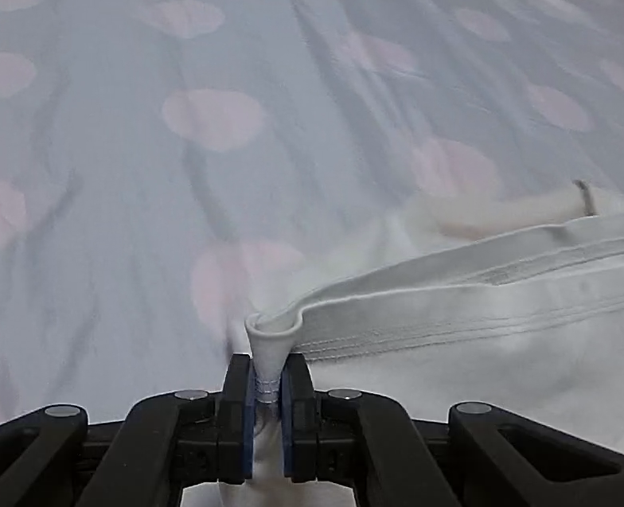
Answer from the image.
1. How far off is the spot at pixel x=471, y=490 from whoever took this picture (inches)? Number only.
3.4
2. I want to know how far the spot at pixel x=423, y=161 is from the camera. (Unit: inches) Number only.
16.5
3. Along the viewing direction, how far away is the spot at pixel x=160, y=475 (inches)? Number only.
3.1
